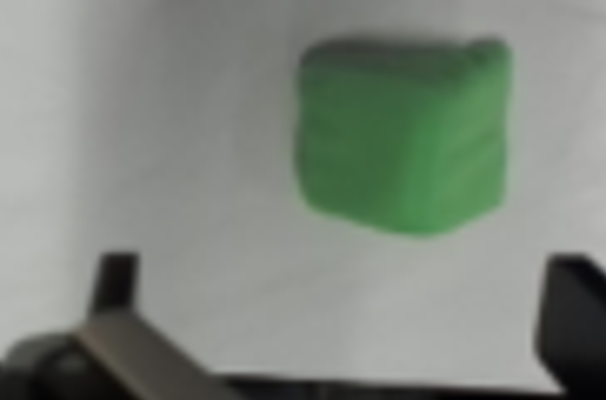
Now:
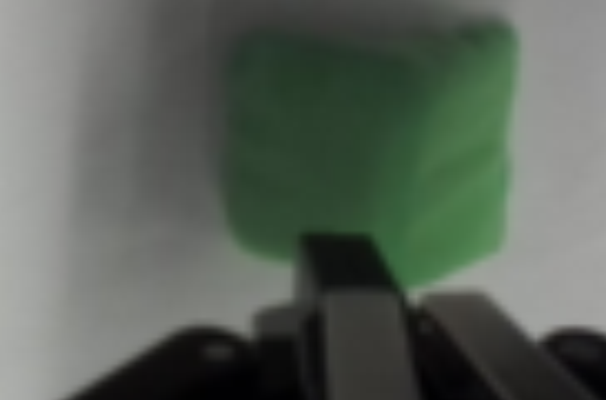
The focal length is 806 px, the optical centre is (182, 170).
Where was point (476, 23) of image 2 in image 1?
[480, 43]
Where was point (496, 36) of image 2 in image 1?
[495, 53]
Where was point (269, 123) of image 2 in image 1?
[331, 123]
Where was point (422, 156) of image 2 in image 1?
[439, 144]
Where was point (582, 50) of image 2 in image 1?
[559, 58]
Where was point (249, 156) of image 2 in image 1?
[317, 146]
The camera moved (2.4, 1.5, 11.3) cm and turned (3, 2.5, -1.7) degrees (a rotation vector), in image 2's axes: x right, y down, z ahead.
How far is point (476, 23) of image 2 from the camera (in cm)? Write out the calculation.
Match in image 1: (480, 43)
Lens distortion: small
With the camera's turn undone = (480, 43) rotated by (-3, -2.5, 1.7) degrees = (442, 96)
Disparity in y = 96 − 23 = 73 px
Pixels from centre = 96 − 170 = -74 px
Depth = (focal length × move down − pixels from centre × move ahead) ÷ disparity = (806 × 1.5 − (-74) × 11.3) ÷ 73 = (1209 − (-836.2)) ÷ 73 = 2045.2 ÷ 73 = 28.0 cm
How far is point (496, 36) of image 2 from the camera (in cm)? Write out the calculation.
Match in image 1: (495, 53)
Lens distortion: small
With the camera's turn undone = (495, 53) rotated by (-3, -2.5, 1.7) degrees = (456, 106)
Disparity in y = 106 − 36 = 70 px
Pixels from centre = 106 − 170 = -64 px
Depth = (focal length × move down − pixels from centre × move ahead) ÷ disparity = (806 × 1.5 − (-64) × 11.3) ÷ 70 = (1209 − (-723.2)) ÷ 70 = 1932.2 ÷ 70 = 27.6 cm
